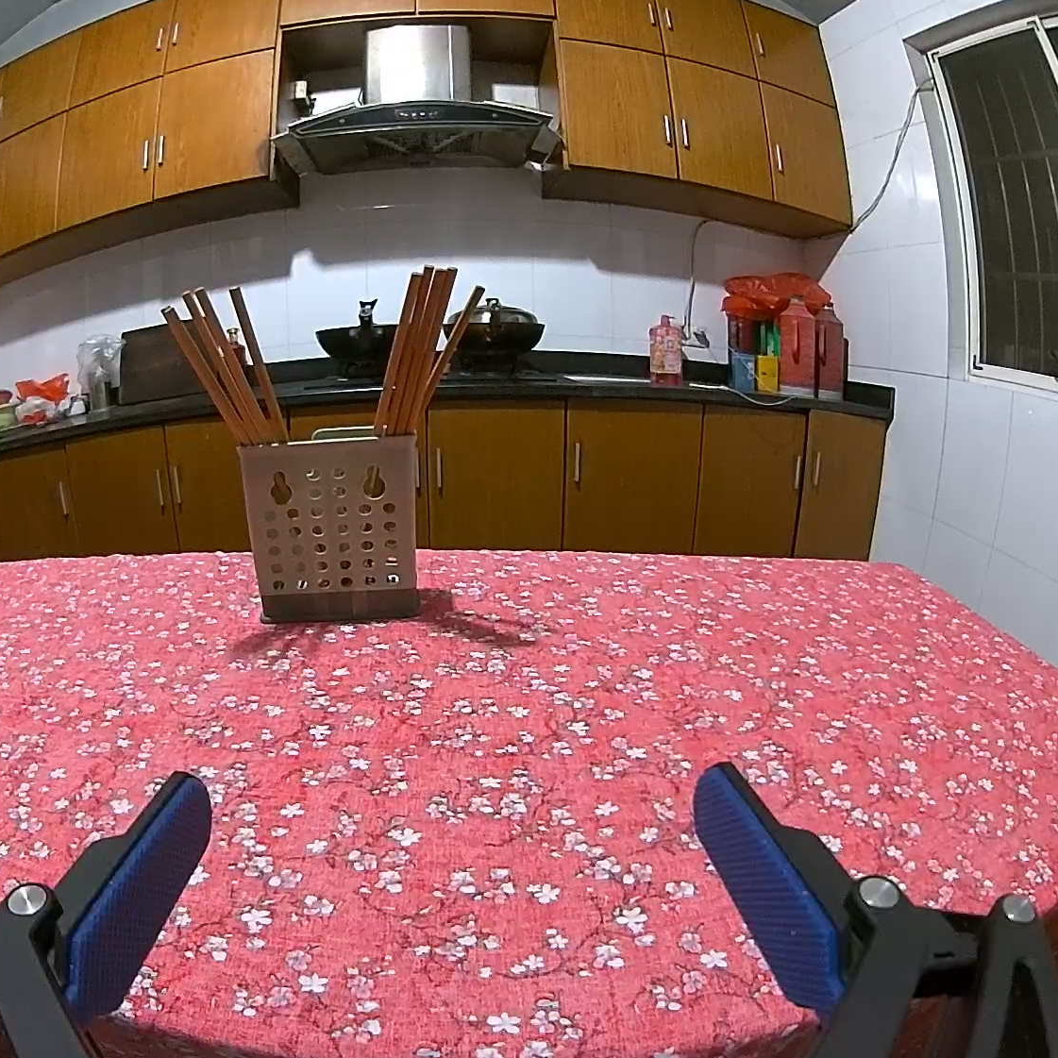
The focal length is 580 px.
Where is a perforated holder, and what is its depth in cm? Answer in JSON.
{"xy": [331, 505], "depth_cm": 42.5}
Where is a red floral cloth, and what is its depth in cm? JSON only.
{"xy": [452, 898], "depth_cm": 21.7}
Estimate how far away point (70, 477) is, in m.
1.52
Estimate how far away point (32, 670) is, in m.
0.37
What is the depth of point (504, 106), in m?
1.25
